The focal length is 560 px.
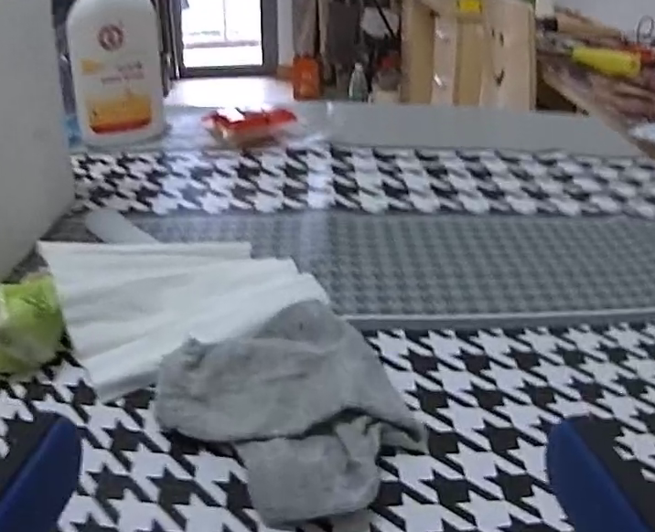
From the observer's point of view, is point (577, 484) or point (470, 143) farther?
point (470, 143)

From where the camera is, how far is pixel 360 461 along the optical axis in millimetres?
177

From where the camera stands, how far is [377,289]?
29.2cm

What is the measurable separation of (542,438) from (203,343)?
0.460 ft

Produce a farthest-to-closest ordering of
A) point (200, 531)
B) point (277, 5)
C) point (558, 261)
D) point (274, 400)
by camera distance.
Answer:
1. point (277, 5)
2. point (558, 261)
3. point (274, 400)
4. point (200, 531)

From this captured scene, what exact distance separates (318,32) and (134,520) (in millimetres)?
3624

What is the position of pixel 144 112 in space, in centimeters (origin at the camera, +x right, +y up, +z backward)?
(-16.3, 13.7, -47.2)

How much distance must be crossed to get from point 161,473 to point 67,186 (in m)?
0.248

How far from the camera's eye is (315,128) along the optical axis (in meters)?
0.505

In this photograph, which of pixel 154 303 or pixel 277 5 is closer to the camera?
pixel 154 303

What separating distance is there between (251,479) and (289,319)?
0.270 ft

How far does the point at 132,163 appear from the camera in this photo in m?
0.444

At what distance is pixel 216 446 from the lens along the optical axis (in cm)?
20.2

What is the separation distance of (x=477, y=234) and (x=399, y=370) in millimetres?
137

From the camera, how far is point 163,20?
11.217 feet

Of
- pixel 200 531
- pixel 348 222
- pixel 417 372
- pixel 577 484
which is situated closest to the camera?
pixel 577 484

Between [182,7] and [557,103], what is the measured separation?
10.813ft

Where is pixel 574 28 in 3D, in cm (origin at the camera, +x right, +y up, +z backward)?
(77.2, 73.4, -151.7)

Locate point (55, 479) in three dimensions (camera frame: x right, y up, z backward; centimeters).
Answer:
(-5.2, -4.1, -9.3)

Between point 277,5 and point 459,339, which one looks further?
point 277,5

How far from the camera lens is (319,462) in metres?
0.174

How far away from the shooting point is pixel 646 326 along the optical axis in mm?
263

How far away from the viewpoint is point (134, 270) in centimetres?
26.0
